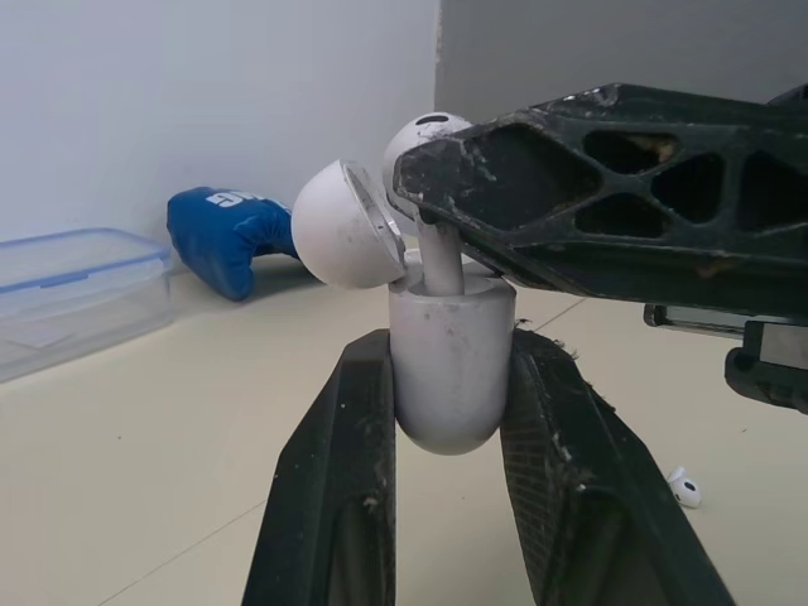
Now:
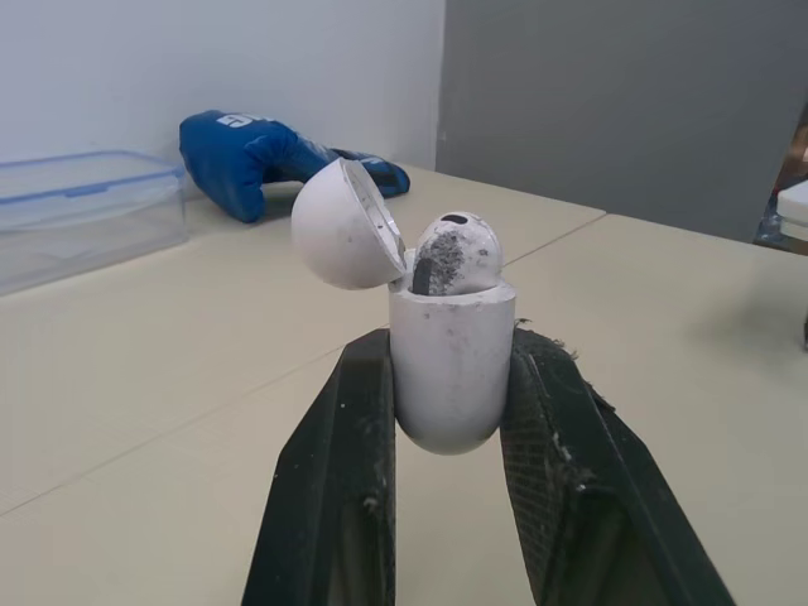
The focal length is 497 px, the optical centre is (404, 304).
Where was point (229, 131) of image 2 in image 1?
[218, 211]
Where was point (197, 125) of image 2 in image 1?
[186, 202]
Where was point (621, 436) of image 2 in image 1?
on the gripper
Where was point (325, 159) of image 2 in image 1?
hidden
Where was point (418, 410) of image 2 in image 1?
on the gripper
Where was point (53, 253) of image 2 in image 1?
[26, 345]
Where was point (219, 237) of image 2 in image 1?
[205, 319]
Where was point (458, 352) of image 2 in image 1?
moved
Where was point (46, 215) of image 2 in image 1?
[20, 307]
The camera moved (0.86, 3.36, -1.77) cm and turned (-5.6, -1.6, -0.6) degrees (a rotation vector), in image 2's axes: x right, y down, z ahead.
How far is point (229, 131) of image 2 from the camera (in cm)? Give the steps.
In image 1: (218, 211)
Lens distortion: small
With the camera's turn undone = (218, 211) rotated by (5.6, 1.6, 0.6) degrees = (231, 159)
Disparity in y = 159 - 131 = 28 px
Pixels from centre = 159 - 304 = -145 px
Depth = (focal length * move down - pixels from centre * move ahead) / disparity = (497 * 3.36 - (-145) * (-1.77)) / 28 = (1669.92 - 256.65) / 28 = 1413.27 / 28 = 50.5 cm
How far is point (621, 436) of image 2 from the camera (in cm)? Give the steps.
In image 1: it moves with the camera, so can't triangulate
Depth by eye ~ 6.4 cm
